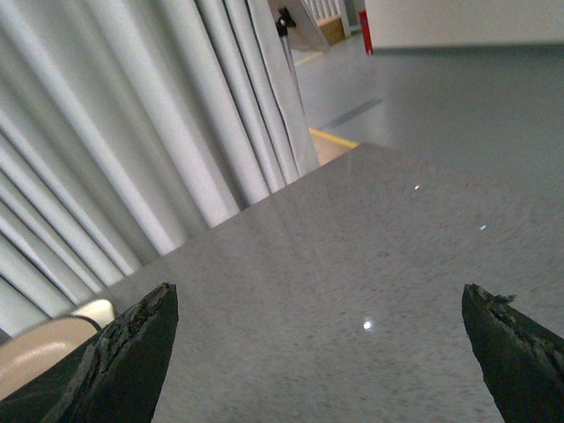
Q1. please estimate depth for the tray at (40, 347)
A1. 18.4 in

Q2. Pick the nearer of point (240, 332) and point (144, 78).
A2. point (240, 332)

Q3. How much distance lies between point (125, 231) and the tray at (40, 347), point to point?
A3. 7.7 in

Q4. Quick one: depth of point (404, 172)?
A4. 21.5 in

Q5. What's the as-the-crow-flies distance from point (183, 399) to point (430, 355)?
A5. 9.5 in

